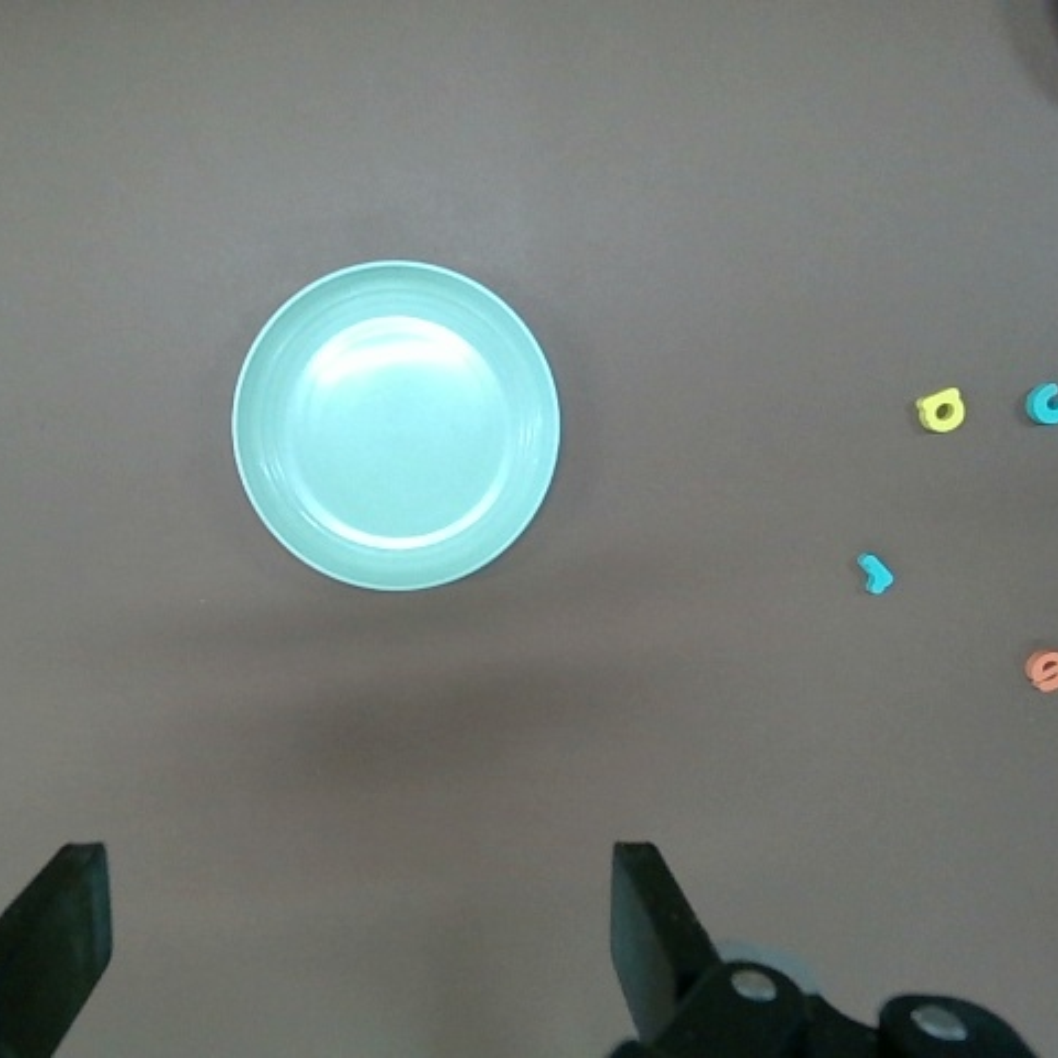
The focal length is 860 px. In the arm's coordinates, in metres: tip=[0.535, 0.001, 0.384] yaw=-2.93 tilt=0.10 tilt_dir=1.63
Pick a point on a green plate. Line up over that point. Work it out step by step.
Green plate: pixel (397, 419)
Spot straight below the gripper: (409, 526)
Offset right in the image: about -0.006 m
Offset up in the image: about 0.067 m
Image right, in the arm's axes = (cos(yaw), sin(yaw)) = (cos(-2.93), sin(-2.93)) = (-0.978, -0.210)
Image up, in the arm's axes = (-sin(yaw), cos(yaw)) = (0.210, -0.978)
Move = offset right * image right + offset up * image up = -0.006 * (-0.978, -0.210) + 0.067 * (0.210, -0.978) = (0.020, -0.064) m
New position = tip + move = (0.535, 0.001) + (0.020, -0.064) = (0.555, -0.063) m
Length of the move = sqrt(0.020^2 + (-0.064)^2) = 0.067 m
Lined up before the move (within 0.02 m)? 0.067 >= 0.02, so no
